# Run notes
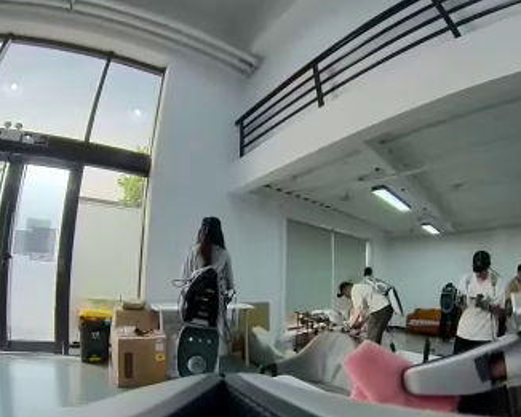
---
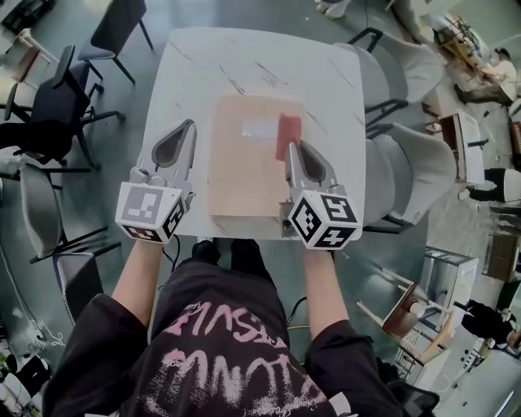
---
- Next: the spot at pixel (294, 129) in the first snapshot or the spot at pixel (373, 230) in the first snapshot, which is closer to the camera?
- That's the spot at pixel (294, 129) in the first snapshot.
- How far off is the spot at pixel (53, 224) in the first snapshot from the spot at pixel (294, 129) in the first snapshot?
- approx 9.4 ft
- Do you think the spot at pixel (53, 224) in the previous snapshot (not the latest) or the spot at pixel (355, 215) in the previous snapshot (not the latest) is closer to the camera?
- The spot at pixel (53, 224) in the previous snapshot (not the latest) is closer to the camera.
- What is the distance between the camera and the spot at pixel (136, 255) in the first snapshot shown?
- 8.7 ft.
